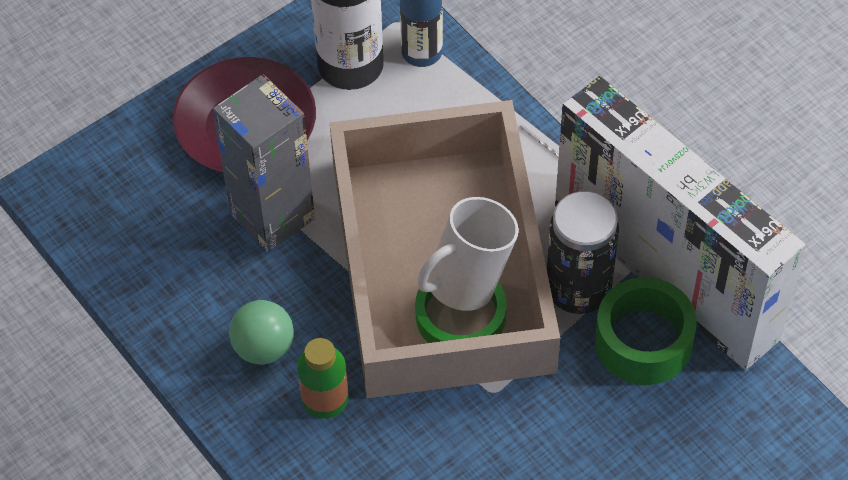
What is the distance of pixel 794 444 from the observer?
2.114m

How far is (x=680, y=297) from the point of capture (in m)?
2.152

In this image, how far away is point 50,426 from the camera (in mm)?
3012

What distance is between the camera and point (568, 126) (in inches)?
83.85

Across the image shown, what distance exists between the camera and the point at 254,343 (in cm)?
212.2

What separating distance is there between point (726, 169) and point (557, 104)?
28.9cm

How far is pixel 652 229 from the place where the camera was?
6.974 feet

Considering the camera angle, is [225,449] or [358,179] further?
[358,179]

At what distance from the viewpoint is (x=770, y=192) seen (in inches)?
126.44

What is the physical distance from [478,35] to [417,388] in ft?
4.372

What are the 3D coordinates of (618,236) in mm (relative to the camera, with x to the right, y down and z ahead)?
(206, -4, 2196)

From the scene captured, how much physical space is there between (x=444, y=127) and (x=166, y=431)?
3.070 feet

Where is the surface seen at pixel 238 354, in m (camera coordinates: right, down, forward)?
(-0.192, 0.118, 2.144)

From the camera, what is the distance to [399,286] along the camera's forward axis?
2.215 metres

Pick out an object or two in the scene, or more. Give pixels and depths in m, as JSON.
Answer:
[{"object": "bottle", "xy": [322, 379], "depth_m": 2.074}, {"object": "box", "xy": [681, 220], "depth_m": 2.065}]

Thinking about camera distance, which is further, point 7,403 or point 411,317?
point 7,403

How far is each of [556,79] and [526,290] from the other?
3.834 feet

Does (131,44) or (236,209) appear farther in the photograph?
(131,44)
